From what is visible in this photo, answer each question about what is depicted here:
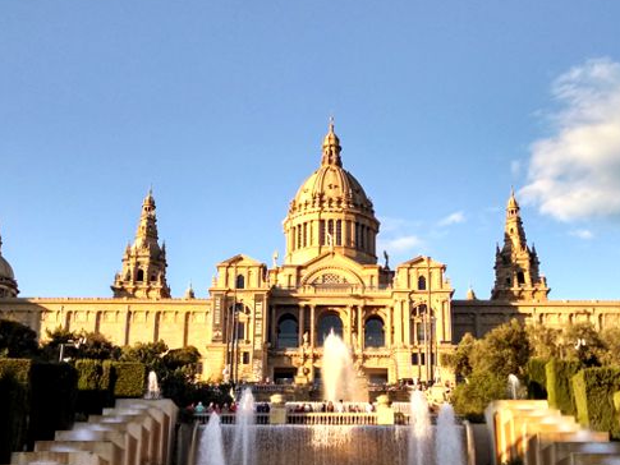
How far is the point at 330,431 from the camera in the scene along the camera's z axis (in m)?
39.0

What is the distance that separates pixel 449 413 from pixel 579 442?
32.3 ft

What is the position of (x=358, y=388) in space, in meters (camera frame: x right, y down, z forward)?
(3.75, 12.10, 73.43)

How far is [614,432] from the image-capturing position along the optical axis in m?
33.3

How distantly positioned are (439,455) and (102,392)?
14.0m

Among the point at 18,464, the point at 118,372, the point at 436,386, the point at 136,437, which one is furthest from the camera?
the point at 436,386

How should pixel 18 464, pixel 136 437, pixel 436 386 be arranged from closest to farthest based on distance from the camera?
pixel 18 464 → pixel 136 437 → pixel 436 386

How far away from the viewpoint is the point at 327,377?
78268 mm

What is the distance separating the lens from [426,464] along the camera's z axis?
38435mm

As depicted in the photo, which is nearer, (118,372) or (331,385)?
(118,372)

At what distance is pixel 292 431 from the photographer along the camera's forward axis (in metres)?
39.4

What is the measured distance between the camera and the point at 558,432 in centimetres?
3279

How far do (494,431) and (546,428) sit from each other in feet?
17.7

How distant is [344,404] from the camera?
186 feet

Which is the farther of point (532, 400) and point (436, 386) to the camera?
point (436, 386)

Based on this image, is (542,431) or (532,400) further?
(532,400)

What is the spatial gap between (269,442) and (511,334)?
102 feet

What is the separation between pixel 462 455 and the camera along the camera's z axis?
38.6 metres

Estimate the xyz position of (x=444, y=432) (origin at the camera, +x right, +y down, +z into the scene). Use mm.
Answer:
(5464, 8151, 38583)

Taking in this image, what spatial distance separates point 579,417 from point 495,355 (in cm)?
2823

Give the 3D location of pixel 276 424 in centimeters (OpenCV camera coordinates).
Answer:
(-146, 846, 4190)

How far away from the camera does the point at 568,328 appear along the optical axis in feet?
234

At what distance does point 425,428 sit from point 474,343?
3182cm
